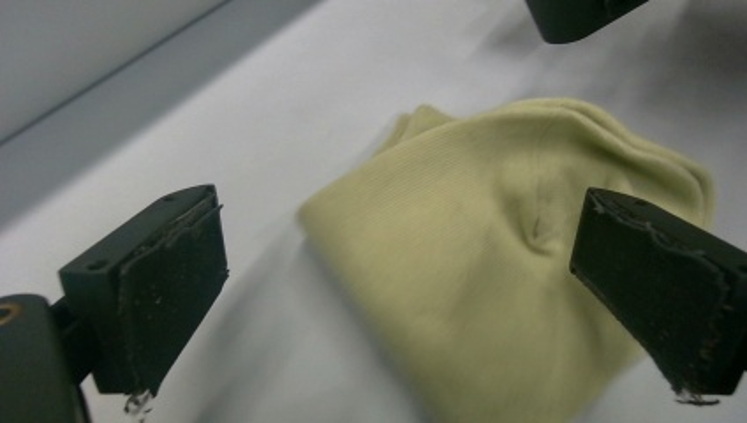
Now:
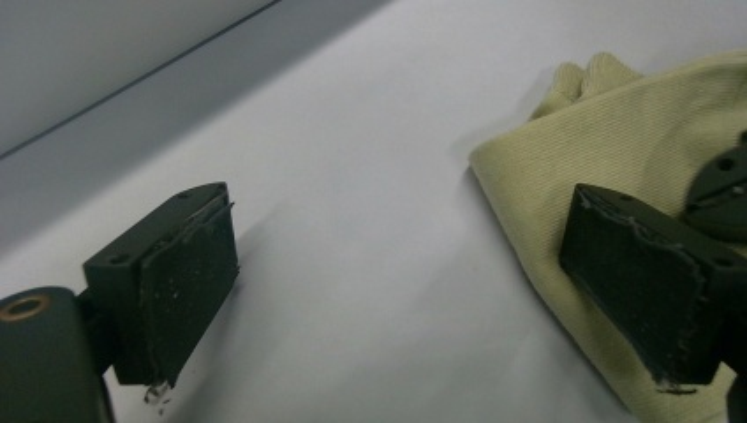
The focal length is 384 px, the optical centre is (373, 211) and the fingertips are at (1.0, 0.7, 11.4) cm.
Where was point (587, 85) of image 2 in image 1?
[409, 130]
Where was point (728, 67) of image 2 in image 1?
[519, 116]
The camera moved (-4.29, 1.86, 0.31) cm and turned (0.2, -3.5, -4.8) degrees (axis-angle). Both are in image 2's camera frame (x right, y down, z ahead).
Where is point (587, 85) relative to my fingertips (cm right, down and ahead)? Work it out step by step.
In image 1: (409, 130)
Lens distortion: small
Corrected for the turn = (409, 130) rotated by (-0.2, 3.5, 4.8) degrees = (439, 135)
Disparity in x = 439 - 587 = -148 px
Pixels from centre = 439 - 373 = 66 px
Depth = (focal length * move right - pixels from centre * move ahead) / disparity = (384 * (-4.29) - 66 * 0.31) / (-148) = (-1647.36 - 20.46) / (-148) = -1667.82 / (-148) = 11.3 cm
Right of the camera = (x - centre x) * depth / focal length = (587 - 373) * 11.3 / 384 = 6.3 cm
Down from the camera = (y - centre y) * depth / focal length = (85 - 211) * 11.3 / 384 = -3.7 cm
Offset = (right, down, depth) - fingertips = (6.3, -3.7, 11.3) - (1.0, 0.7, 11.4) = (5.3, -4.4, -0.1) cm
Is that point where the fingertips would close? no
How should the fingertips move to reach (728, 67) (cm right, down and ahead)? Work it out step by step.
In image 1: (519, 116)
Lens distortion: small
Corrected for the turn = (519, 116) rotated by (-0.2, 3.5, 4.8) degrees = (554, 129)
Disparity in x = 554 - 728 = -174 px
Pixels from centre = 554 - 373 = 181 px
Depth = (focal length * move right - pixels from centre * move ahead) / disparity = (384 * (-4.29) - 181 * 0.31) / (-174) = (-1647.36 - 56.11) / (-174) = -1703.47 / (-174) = 9.8 cm
Right of the camera = (x - centre x) * depth / focal length = (728 - 373) * 9.8 / 384 = 9.1 cm
Down from the camera = (y - centre y) * depth / focal length = (67 - 211) * 9.8 / 384 = -3.7 cm
Offset = (right, down, depth) - fingertips = (9.1, -3.7, 9.8) - (1.0, 0.7, 11.4) = (8.1, -4.4, -1.6) cm
Is that point where the fingertips would close? no
